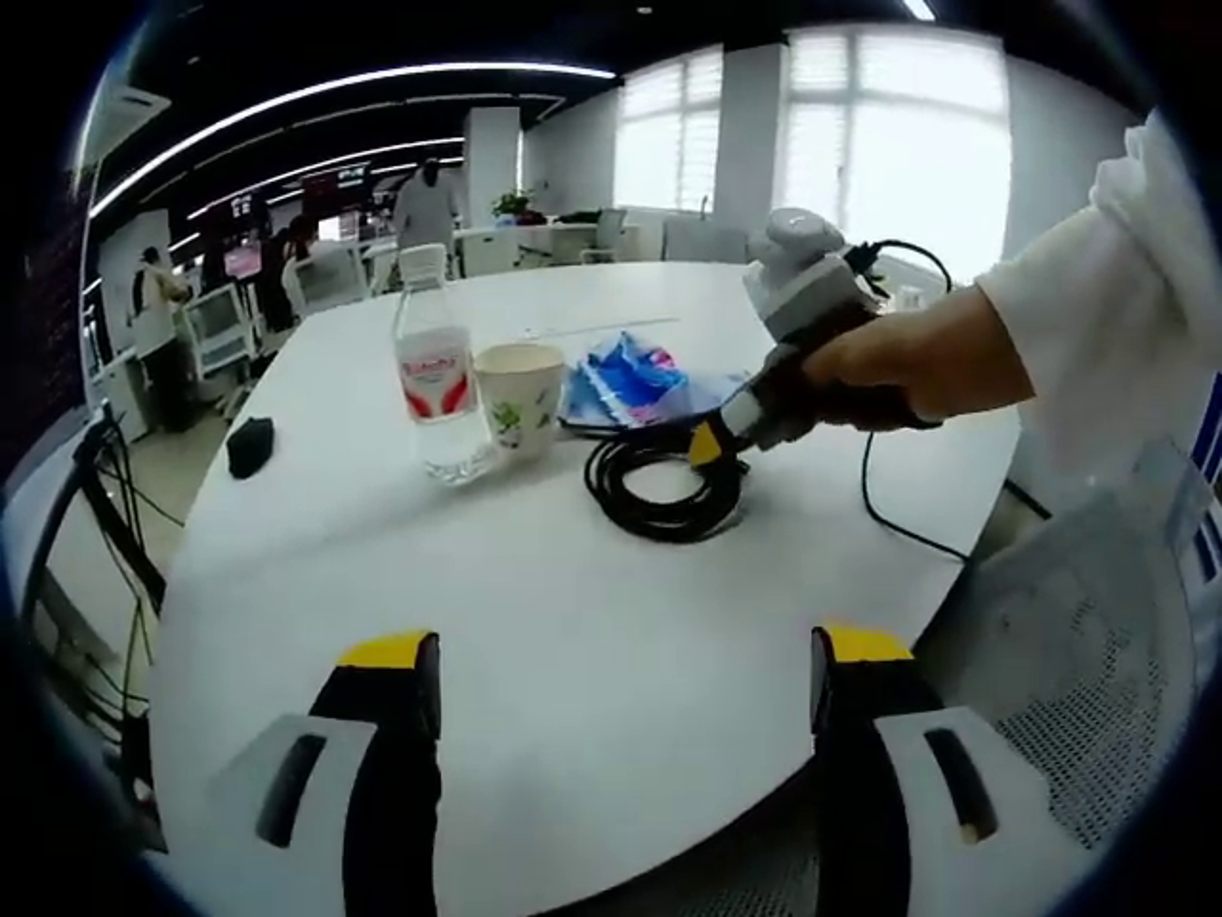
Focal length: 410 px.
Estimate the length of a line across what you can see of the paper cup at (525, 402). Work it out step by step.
True size ≈ 9.4 cm
Endpoints: (516, 344), (534, 456)
Size in pixels = √((534 − 516)² + (456 − 344)²) = 113 px
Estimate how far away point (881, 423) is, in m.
0.208
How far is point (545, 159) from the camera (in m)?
5.275
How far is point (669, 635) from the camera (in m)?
0.204
